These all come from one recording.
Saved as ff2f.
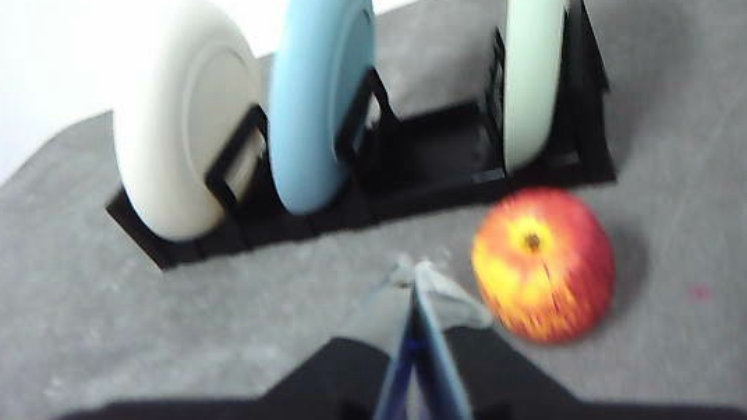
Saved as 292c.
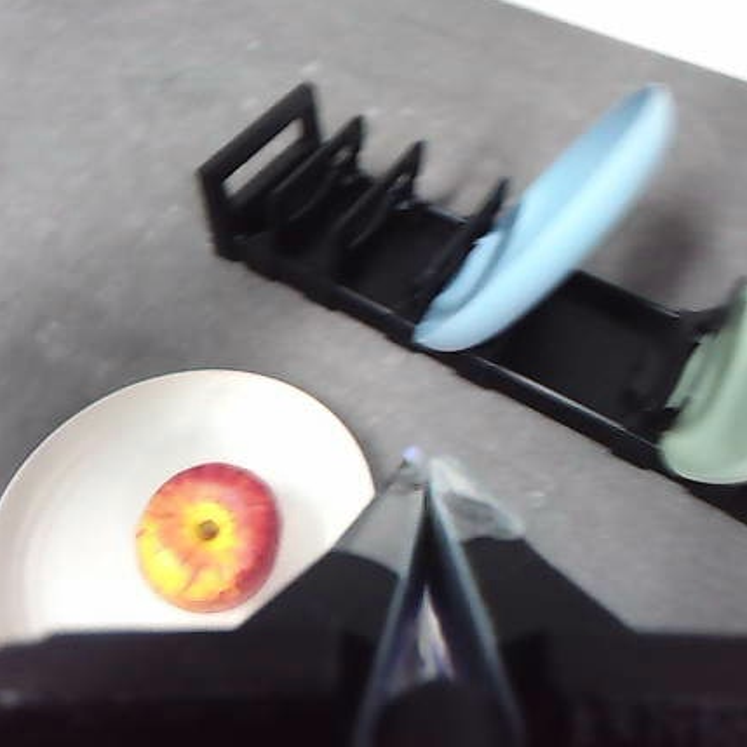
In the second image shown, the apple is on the left.
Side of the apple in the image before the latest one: right.
